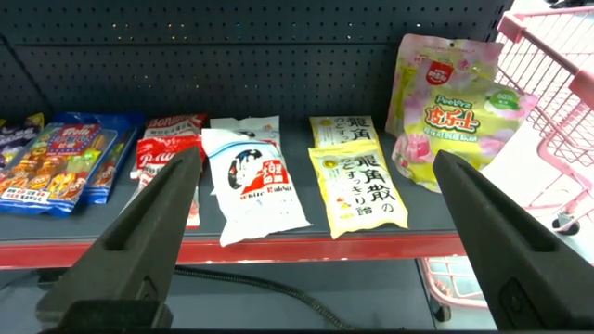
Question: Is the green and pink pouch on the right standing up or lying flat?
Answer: Standing upright, leaning back

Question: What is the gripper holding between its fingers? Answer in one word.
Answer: Nothing

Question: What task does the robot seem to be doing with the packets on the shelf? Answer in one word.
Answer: Stocking

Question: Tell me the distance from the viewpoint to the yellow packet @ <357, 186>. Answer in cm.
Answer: It's 48.4 cm away.

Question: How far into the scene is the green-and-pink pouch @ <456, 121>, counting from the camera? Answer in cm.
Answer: Approximately 43.9 cm.

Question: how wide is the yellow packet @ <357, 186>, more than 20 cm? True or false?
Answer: False.

